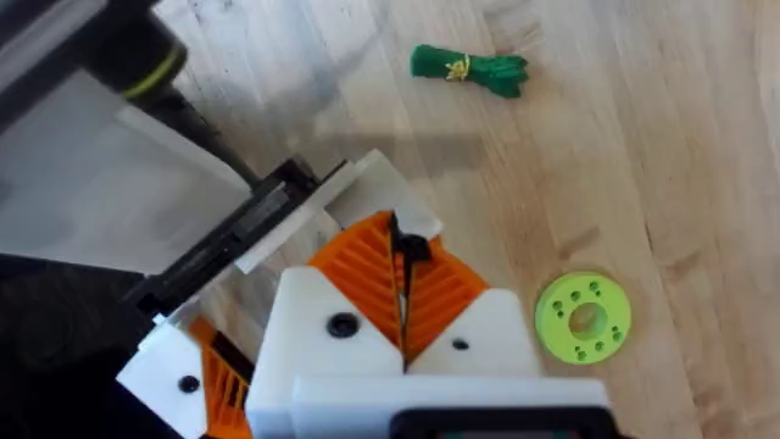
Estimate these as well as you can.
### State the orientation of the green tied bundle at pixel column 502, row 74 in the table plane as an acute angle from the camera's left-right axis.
about 4°

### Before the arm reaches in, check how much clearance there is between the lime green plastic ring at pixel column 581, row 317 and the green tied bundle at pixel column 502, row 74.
about 16.7 centimetres

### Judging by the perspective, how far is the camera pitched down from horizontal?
about 79°

